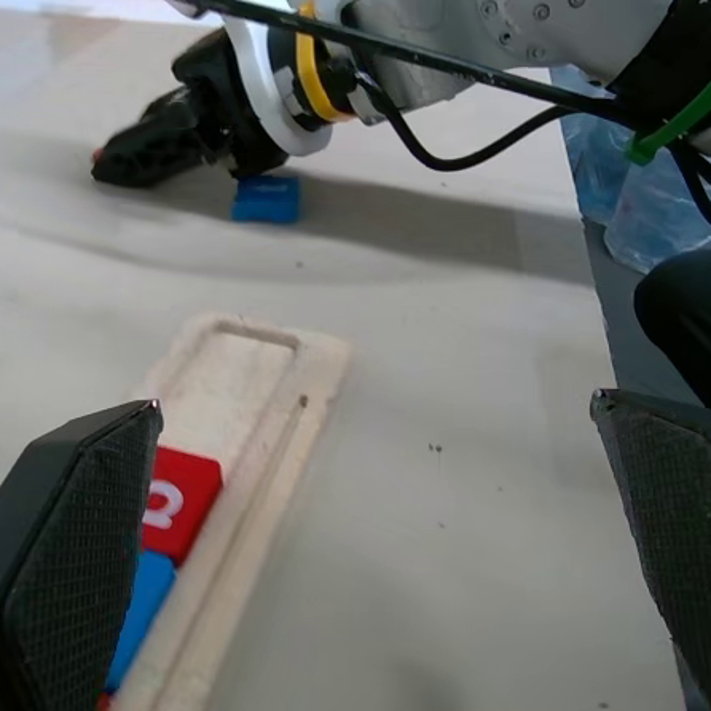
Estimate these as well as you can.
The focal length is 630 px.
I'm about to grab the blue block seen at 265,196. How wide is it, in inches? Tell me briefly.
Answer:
The blue block seen at 265,196 is roughly 1.2 in across.
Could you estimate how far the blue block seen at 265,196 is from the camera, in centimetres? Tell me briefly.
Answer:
In camera coordinates, the blue block seen at 265,196 has a depth of 29.2 cm.
